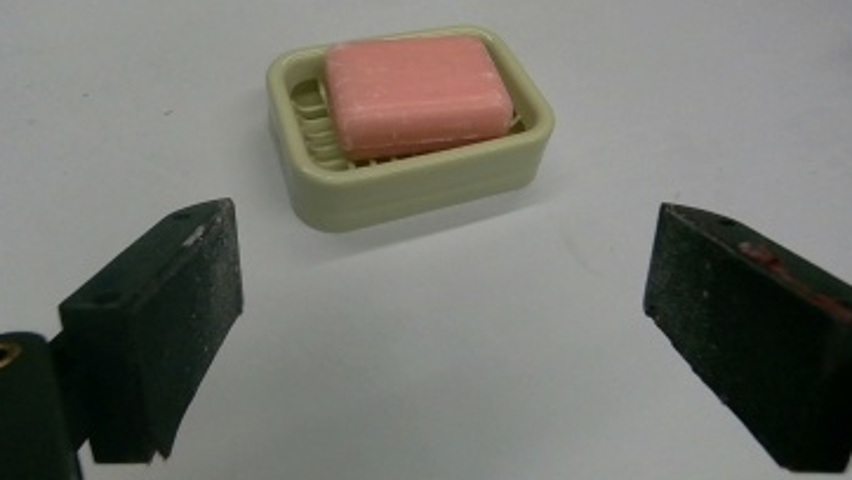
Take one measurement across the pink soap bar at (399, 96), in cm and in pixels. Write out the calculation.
Physical size ≈ 7.4 cm
Opposite edges: (331, 104), (502, 85)
Apparent size = √((502 - 331)² + (104 - 85)²) = 172 px
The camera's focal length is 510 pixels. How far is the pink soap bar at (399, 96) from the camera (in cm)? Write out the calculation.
Depth = focal length × physical size / apparent size = 510 × 7.4 / 172 = 21.9 cm
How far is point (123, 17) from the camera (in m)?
0.29
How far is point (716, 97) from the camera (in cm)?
30.2
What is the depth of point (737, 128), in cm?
28.8
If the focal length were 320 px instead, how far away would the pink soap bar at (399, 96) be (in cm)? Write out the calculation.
Depth = focal length × physical size / apparent size = 320 × 7.4 / 172 = 13.8 cm
